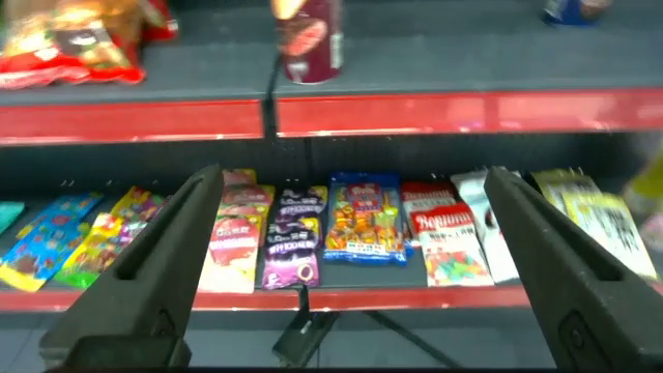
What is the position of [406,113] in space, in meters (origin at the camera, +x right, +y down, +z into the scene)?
(0.076, -0.081, 0.345)

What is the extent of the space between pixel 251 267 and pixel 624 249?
2.382 feet

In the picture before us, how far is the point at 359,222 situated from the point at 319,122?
0.38m

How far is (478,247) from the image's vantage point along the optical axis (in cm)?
66.1

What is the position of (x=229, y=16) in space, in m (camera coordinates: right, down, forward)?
(-0.160, -0.276, 0.526)

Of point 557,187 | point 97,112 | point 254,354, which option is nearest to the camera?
point 97,112

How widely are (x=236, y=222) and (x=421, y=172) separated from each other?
0.44m

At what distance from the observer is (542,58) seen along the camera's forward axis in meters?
0.38

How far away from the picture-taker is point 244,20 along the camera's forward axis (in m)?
0.51

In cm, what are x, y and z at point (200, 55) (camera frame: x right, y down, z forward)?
(-16.8, -17.5, 43.0)

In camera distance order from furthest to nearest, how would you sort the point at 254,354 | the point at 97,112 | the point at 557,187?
the point at 254,354 > the point at 557,187 > the point at 97,112

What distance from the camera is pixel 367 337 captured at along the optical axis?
969mm

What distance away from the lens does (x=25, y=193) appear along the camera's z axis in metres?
0.84

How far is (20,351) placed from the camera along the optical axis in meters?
1.00

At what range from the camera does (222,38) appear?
0.46m

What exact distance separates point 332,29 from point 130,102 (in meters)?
0.23

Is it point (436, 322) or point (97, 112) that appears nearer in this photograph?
point (97, 112)

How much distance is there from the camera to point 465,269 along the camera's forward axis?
0.64 meters

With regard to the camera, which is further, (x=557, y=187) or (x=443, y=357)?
(x=443, y=357)

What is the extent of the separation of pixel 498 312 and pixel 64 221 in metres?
1.17

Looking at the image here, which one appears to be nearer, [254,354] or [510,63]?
[510,63]

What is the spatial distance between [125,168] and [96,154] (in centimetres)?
6.7

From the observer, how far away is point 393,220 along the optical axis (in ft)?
2.32
